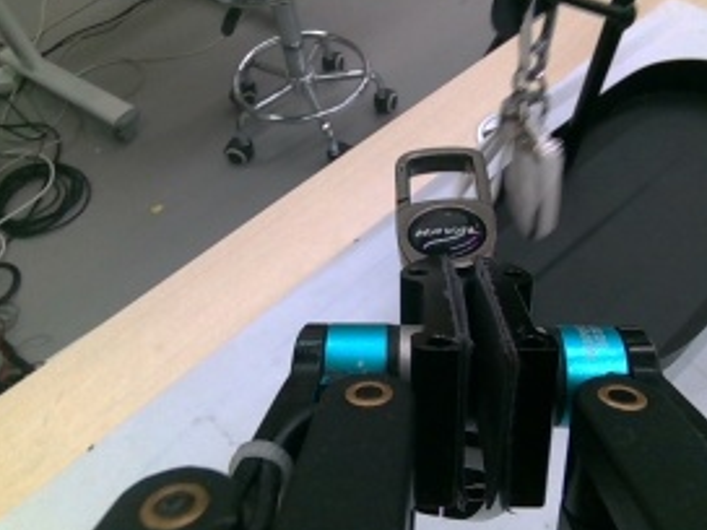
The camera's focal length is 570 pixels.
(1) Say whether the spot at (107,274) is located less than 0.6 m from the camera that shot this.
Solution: no
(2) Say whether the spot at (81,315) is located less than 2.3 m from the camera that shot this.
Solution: yes
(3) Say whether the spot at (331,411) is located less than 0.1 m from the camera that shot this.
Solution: yes
